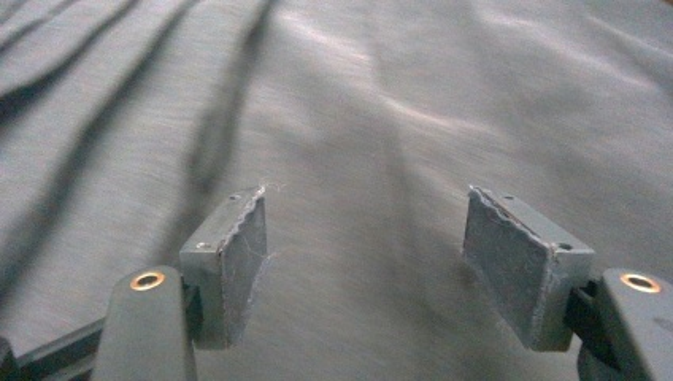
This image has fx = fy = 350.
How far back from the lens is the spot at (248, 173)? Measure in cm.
17.1
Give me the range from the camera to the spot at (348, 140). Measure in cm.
17.7
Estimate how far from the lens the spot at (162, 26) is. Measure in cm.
23.7
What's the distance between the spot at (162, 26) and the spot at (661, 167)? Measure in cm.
29.9
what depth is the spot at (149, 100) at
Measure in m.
0.201
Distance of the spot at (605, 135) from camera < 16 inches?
yes
